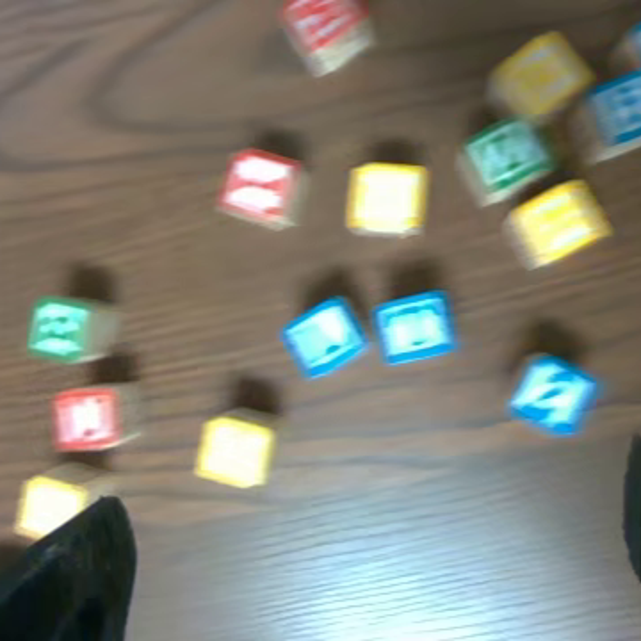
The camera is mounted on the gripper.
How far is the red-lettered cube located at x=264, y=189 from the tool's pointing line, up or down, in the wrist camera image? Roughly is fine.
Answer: 9 mm up.
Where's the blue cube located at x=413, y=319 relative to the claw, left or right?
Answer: Right.
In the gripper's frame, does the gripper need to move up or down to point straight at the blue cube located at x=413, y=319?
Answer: Down.
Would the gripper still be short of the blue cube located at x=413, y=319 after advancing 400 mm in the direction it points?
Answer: No.
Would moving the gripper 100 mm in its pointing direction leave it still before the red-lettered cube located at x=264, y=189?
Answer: Yes.
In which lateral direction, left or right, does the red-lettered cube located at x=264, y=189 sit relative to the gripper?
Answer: Left.
